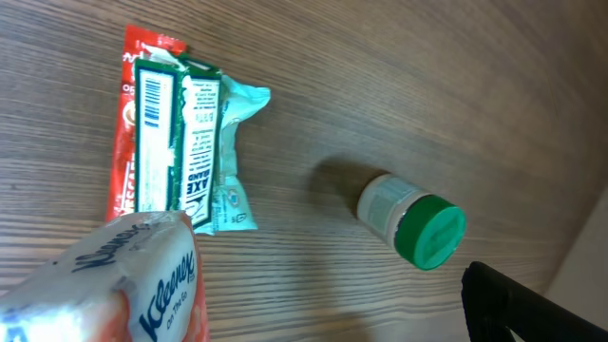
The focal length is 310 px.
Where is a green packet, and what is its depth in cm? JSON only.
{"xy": [178, 86], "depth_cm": 14.6}
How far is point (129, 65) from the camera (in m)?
0.188
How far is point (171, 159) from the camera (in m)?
0.157
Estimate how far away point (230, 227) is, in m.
0.220
